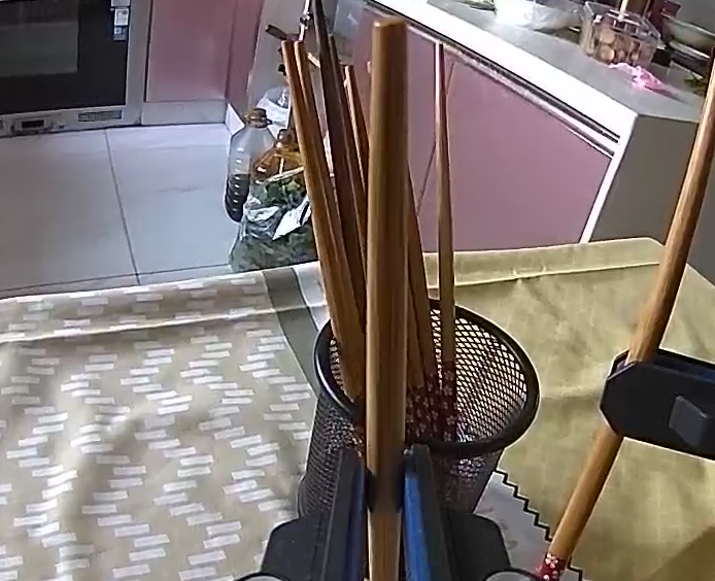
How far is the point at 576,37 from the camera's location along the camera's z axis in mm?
1129

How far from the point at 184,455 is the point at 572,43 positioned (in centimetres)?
107.5

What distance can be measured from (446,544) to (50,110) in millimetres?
2524

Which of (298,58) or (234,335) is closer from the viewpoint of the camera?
(298,58)

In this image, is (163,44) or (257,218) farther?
(163,44)

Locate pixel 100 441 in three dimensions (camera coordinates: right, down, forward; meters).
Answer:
(-0.130, 0.075, 0.295)

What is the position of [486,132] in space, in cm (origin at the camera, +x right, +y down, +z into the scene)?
(21.4, -26.5, 102.3)

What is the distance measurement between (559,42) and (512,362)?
0.983m

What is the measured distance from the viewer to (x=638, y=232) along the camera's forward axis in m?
0.869

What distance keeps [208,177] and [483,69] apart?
1338 millimetres

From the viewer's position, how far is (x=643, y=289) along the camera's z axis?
522mm

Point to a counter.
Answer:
(538, 42)

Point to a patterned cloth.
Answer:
(12, 444)

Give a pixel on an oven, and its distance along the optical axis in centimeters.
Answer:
(43, 32), 198.8 centimeters

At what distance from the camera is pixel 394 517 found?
11.5cm

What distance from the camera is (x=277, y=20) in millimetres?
1944

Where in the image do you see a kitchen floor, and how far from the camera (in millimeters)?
(43,217), 1761 millimeters

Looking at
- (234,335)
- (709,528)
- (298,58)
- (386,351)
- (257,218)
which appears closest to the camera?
(386,351)

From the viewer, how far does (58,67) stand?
6.886ft

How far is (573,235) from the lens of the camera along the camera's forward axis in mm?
871

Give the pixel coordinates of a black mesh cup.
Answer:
(458,400)

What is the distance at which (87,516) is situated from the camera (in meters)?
0.259
